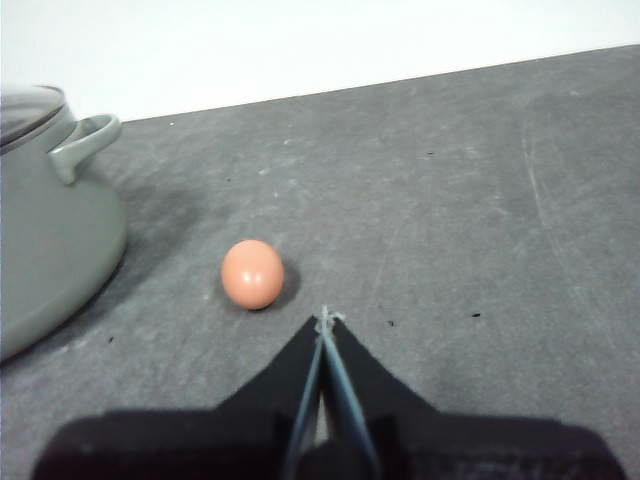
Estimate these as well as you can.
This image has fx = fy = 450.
Relative to the camera, the point at (147, 43) sits at a depth of 27.6 in.
The z-distance from the camera to the pot at pixel (51, 230) is 11.7 in.
The depth of the egg at pixel (252, 275) is 11.7 in.
From the lens, the point at (97, 382) is about 11.2 in away.
